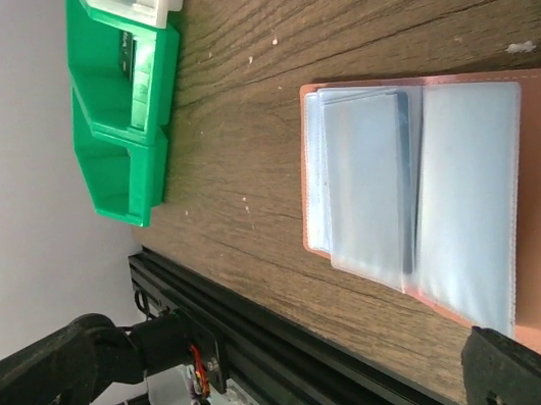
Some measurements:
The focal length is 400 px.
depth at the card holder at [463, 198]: 15 cm.
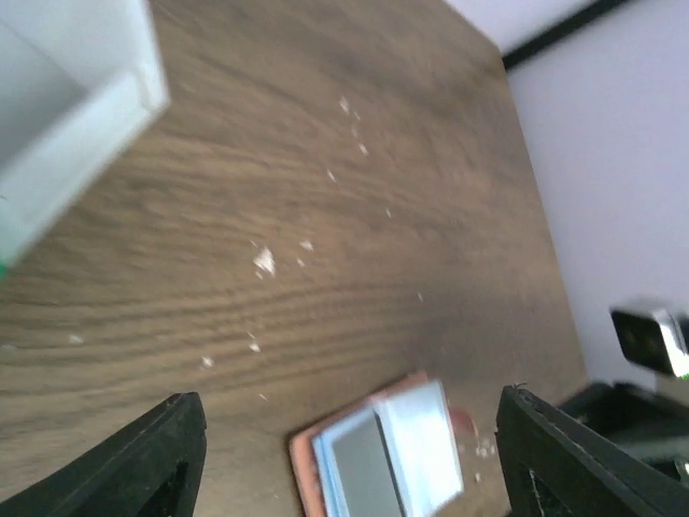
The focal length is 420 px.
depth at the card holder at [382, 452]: 30 cm.
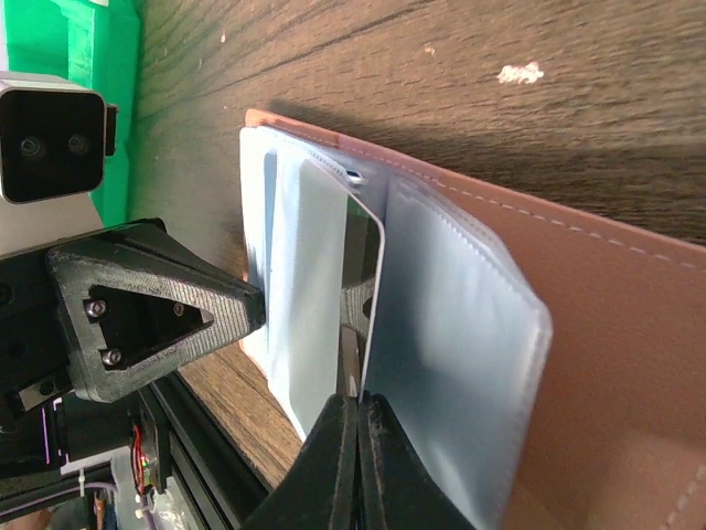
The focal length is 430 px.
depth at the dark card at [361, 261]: 10 cm.
